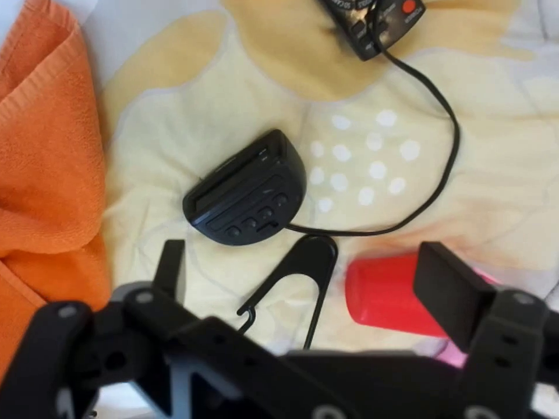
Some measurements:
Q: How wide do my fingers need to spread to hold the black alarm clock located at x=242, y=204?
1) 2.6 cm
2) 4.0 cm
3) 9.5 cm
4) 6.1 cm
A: 3
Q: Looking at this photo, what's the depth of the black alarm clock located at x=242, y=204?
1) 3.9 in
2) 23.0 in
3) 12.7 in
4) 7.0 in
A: 3
